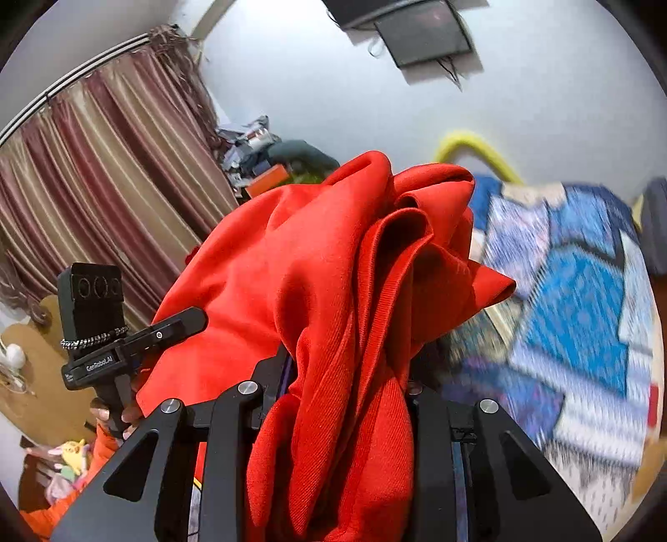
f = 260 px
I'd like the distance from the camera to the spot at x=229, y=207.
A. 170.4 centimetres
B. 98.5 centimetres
A. 170.4 centimetres
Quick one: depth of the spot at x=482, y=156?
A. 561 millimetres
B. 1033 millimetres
B. 1033 millimetres
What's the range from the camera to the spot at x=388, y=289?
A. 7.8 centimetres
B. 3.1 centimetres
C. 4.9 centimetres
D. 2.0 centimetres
A. 7.8 centimetres
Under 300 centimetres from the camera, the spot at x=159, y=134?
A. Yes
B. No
A. Yes
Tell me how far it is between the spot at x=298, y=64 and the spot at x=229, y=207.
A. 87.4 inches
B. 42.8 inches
B. 42.8 inches
